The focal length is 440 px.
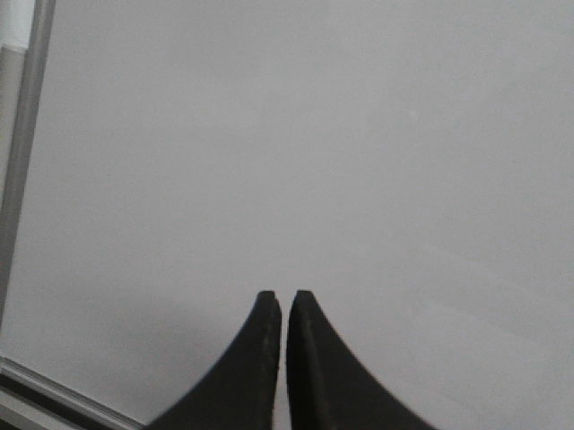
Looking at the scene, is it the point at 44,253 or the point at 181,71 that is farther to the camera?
the point at 44,253

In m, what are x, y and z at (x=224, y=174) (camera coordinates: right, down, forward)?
(-0.051, -0.019, 0.360)

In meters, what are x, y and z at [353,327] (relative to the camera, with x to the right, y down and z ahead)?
(0.052, 0.104, 0.352)

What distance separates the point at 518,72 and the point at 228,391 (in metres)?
0.299

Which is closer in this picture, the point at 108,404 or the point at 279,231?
the point at 279,231

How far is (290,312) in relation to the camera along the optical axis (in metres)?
0.101

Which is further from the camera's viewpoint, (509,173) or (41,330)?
(41,330)

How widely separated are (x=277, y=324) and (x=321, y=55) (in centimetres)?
26.8

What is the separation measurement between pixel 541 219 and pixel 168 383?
0.331 m

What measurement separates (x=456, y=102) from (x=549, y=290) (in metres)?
0.147

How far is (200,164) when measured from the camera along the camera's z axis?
1.192ft

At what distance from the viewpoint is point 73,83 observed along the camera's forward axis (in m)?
0.378

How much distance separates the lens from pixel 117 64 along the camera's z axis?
367mm

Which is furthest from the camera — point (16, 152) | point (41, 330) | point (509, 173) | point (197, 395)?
point (41, 330)

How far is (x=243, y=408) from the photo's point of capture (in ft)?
0.215

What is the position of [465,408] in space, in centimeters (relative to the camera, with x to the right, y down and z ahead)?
(13.6, 16.1, 34.0)

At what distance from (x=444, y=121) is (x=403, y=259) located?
0.105 meters

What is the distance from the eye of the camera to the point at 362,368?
7.9cm

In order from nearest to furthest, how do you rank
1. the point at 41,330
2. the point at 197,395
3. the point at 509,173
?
the point at 197,395, the point at 509,173, the point at 41,330

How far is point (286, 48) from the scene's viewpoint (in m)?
0.333

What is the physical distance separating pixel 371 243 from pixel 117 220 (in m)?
0.219

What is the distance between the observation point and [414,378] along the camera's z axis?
346mm

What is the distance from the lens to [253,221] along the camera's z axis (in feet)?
1.178
